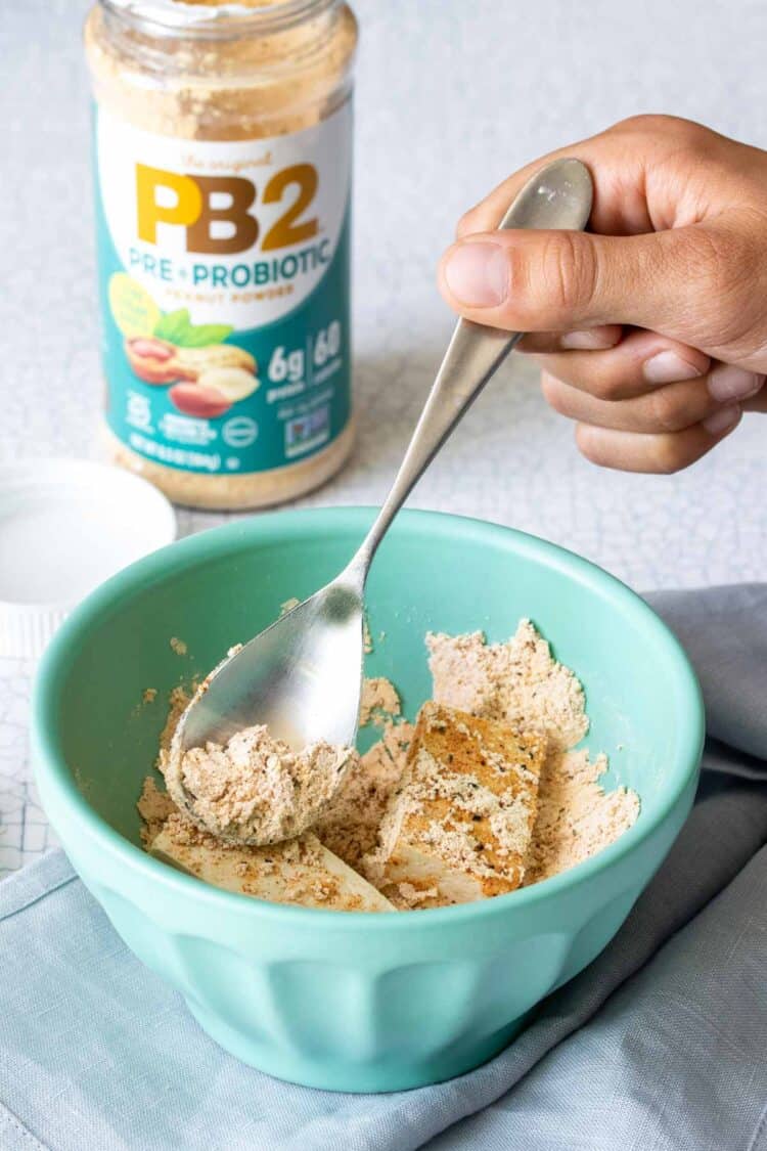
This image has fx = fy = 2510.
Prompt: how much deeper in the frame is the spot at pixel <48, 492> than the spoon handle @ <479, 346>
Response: 180 mm

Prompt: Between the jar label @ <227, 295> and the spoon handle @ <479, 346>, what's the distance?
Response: 156 mm

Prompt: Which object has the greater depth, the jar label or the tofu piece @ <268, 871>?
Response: the jar label

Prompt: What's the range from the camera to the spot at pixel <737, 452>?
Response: 901 mm

